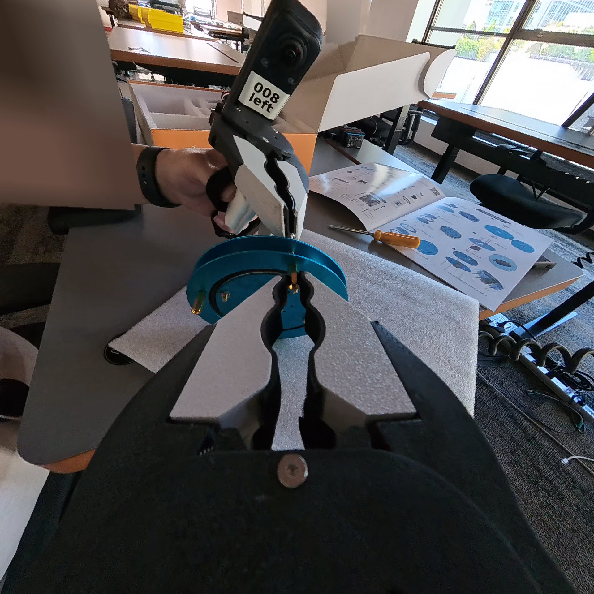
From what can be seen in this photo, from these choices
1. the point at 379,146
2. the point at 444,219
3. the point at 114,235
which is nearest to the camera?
the point at 114,235

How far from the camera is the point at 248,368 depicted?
0.253 feet

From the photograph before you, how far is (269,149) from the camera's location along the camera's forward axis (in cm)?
22.5

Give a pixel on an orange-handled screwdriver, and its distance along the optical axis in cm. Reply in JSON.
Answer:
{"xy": [395, 239], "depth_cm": 39.3}

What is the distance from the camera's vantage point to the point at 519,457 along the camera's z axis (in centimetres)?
89.0

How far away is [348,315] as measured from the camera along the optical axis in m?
0.10

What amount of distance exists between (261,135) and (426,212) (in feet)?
1.28

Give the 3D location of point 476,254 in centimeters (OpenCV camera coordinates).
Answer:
(29.3, -6.9, 40.7)

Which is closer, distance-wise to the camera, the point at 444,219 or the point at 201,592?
the point at 201,592

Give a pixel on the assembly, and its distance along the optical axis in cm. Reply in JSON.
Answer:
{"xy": [244, 257], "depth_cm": 14.6}

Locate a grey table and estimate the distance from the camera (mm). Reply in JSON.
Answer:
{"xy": [112, 257], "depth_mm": 292}

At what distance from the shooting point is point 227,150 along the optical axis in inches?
7.23

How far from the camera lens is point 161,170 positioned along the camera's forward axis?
0.26 metres

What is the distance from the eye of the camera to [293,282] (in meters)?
0.14

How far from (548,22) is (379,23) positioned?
207.5 centimetres

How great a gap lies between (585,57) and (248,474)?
409.7 centimetres

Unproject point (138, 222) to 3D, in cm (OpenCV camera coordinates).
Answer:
(-21.8, -10.3, 34.4)

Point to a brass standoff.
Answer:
[293,277]

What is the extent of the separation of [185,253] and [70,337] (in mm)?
143

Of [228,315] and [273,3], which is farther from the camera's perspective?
[273,3]

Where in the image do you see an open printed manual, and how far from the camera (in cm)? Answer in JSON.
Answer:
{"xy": [466, 244], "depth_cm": 42.5}

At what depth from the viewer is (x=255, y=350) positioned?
8.4cm
